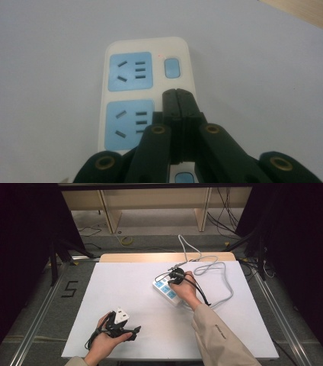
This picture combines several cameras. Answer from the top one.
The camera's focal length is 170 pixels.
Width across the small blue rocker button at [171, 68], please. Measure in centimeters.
roughly 1.2 cm
